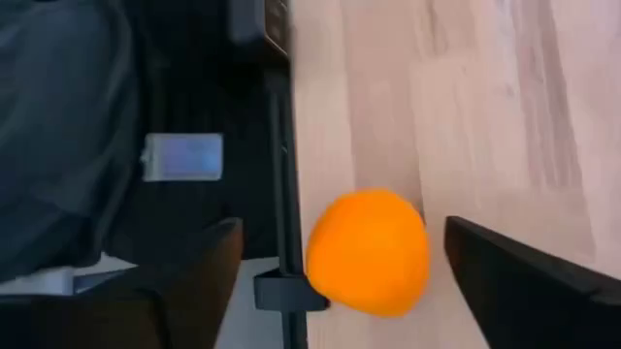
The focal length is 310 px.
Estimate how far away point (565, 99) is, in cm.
20.2
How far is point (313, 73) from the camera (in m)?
0.262
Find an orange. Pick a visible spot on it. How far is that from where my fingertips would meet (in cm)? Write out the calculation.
Where the fingertips would meet: at (343, 229), depth ≈ 10.9 cm
Orange: at (369, 254), depth ≈ 17.8 cm
Forward = object depth - fingertip depth = 17.8 - 10.9 = 6.9 cm
Right of the fingertips ≈ 2.1 cm
Down from the fingertips ≈ 2.6 cm
Distance = √(forward² + right² + down²) = √(6.9² + 2.1² + 2.6²) = 7.7 cm
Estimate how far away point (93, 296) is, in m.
0.054
